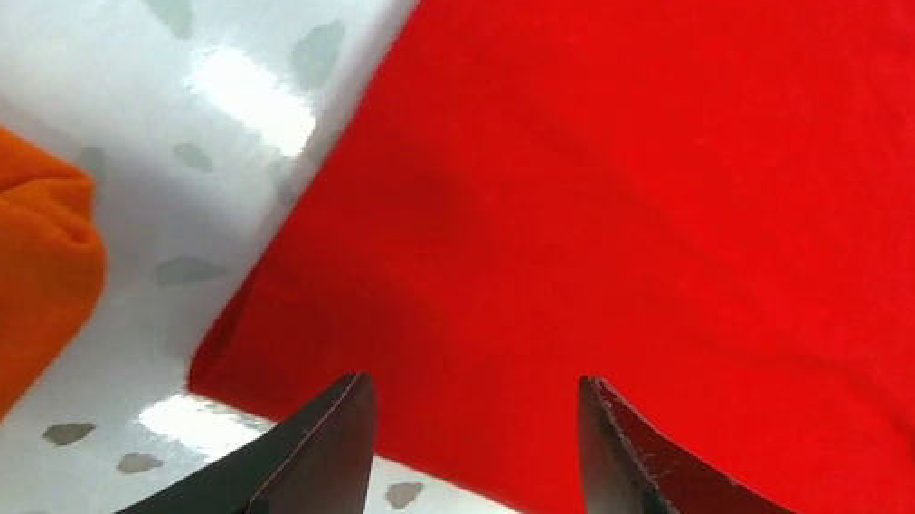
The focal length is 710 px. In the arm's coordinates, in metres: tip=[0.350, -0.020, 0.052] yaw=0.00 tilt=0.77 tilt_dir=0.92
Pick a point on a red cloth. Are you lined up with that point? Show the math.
Red cloth: at (715, 136)
Going straight down, the gripper lands at: (396, 331)
Gap right in the picture ≈ 0.111 m
Gap up in the picture ≈ 0.047 m
Picture right, in the arm's axes = (cos(yaw), sin(yaw)) = (cos(0.00), sin(0.00)) = (1.000, 0.000)
Picture up, in the arm's axes = (-sin(yaw), cos(yaw)) = (0.000, 1.000)
Move = gap right * picture right + gap up * picture up = 0.111 * (1.000, 0.000) + 0.047 * (0.000, 1.000) = (0.111, 0.047) m
Goal = tip + move = (0.350, -0.020) + (0.111, 0.047) = (0.461, 0.027) m
Distance to move = sqrt(0.111^2 + 0.047^2) = 0.121 m
Lined up (within 0.02 m)? 0.121 >= 0.02, so no
